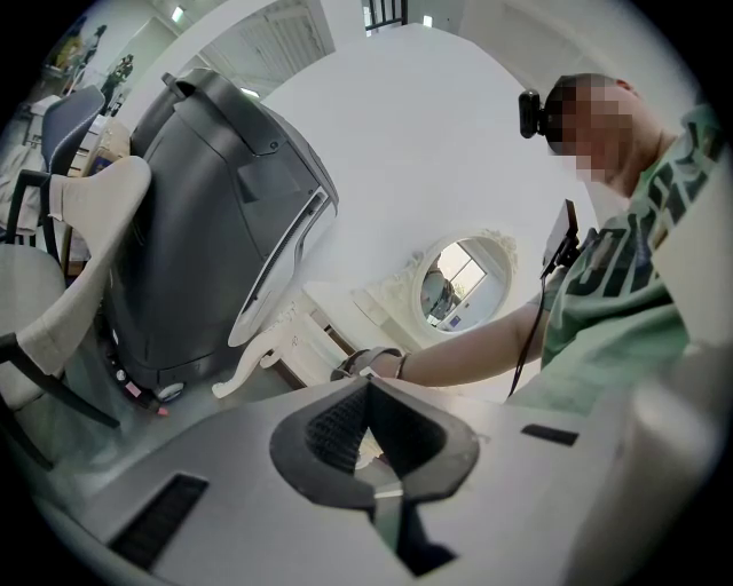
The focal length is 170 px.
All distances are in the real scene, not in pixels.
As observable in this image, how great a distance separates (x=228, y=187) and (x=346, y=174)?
80.2 centimetres

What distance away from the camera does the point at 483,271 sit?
2.838 ft

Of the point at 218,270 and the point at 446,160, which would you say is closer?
the point at 218,270

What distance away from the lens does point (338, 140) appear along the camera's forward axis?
863 mm

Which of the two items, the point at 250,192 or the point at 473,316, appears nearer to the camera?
the point at 250,192

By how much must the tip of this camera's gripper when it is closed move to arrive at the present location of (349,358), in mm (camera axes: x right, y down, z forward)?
(-44, 101, 274)

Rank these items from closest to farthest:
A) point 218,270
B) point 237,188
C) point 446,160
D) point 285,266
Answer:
point 237,188, point 218,270, point 285,266, point 446,160

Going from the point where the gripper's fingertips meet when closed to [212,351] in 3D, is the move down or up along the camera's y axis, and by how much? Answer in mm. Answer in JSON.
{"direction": "down", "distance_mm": 186}

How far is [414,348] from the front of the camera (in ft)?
2.708

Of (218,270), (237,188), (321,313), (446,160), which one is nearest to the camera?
(237,188)

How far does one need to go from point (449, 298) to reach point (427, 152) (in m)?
0.849

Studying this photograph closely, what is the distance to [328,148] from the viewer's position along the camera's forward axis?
877 mm

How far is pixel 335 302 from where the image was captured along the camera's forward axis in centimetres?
61.2

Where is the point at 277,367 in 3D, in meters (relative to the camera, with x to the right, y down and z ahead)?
(-0.579, 0.500, 1.017)

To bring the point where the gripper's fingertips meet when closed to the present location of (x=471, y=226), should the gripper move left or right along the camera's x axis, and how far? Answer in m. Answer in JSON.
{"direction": "right", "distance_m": 0.555}

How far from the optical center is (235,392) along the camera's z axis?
2.350 ft

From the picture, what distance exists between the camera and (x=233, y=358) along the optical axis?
0.725 metres

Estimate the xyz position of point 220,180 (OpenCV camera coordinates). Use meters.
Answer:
(-0.269, -0.209, 0.229)

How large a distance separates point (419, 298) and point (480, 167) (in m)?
0.854

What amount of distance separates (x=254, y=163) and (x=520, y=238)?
1.203m

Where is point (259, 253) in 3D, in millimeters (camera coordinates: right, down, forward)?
(-309, -114, 452)

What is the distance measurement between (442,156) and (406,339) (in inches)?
40.99

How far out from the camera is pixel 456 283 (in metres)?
0.898

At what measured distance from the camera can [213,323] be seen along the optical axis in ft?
1.506

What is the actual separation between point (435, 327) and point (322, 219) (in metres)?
0.782

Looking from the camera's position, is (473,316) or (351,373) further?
(473,316)

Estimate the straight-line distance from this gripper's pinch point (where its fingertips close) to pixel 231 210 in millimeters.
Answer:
404
